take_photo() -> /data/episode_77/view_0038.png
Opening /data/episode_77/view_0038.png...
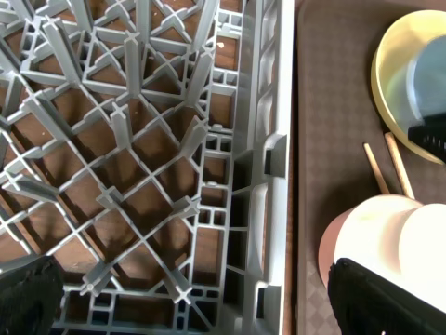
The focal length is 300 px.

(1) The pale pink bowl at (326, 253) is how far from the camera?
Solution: Depth: 26.7 centimeters.
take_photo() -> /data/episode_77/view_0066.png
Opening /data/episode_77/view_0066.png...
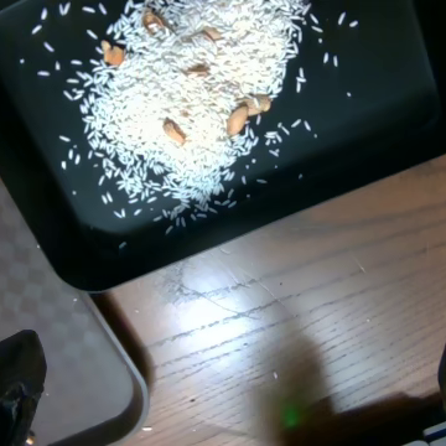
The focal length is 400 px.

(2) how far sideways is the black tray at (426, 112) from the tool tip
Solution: Just about 12.1 centimeters right.
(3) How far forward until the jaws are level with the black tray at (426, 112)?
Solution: 19.2 centimeters forward.
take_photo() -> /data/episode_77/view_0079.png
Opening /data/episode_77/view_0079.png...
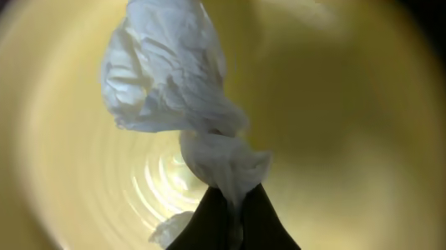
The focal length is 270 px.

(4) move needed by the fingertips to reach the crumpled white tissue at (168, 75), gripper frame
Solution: The fingertips need to go 2.4 centimeters left, 3.7 centimeters up and 2.5 centimeters forward.
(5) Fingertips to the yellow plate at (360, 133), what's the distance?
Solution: 6.2 centimeters in a straight line.
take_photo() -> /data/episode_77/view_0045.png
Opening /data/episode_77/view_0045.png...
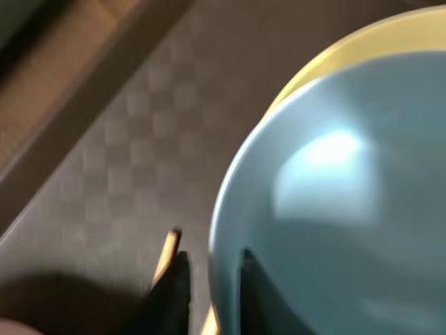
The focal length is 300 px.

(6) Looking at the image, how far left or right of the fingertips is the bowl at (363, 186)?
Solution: I'd say 6.0 centimeters right.
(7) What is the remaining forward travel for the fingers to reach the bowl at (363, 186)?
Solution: 3.4 centimeters in the pointing direction.
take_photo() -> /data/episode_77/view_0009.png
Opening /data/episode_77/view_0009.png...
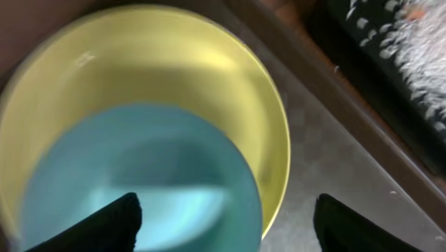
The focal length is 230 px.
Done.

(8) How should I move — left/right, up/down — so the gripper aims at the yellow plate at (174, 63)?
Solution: That's 3.6 centimeters left and 4.1 centimeters up.
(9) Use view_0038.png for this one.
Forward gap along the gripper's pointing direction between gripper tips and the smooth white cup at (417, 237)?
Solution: Something like 9.6 centimeters.
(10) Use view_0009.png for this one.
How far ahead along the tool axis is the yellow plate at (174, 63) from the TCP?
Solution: About 9.6 centimeters.
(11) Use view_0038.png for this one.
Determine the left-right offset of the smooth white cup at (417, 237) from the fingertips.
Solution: It comes to 15.8 centimeters right.
